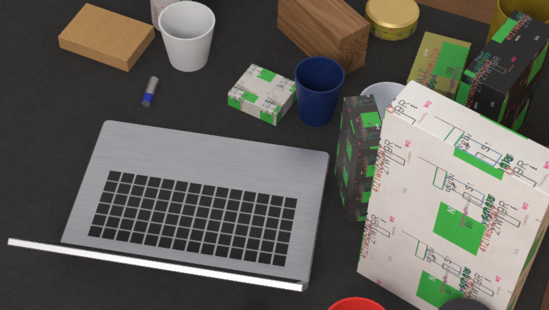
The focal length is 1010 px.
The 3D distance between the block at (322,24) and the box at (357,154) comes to 0.30 m.
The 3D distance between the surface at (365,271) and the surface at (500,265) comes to 0.22 m.
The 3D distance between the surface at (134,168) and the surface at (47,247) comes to 0.30 m.
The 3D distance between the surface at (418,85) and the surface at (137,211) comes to 0.46 m.
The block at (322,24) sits 1.49 m from the camera.
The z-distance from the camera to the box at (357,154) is 1.26 m.
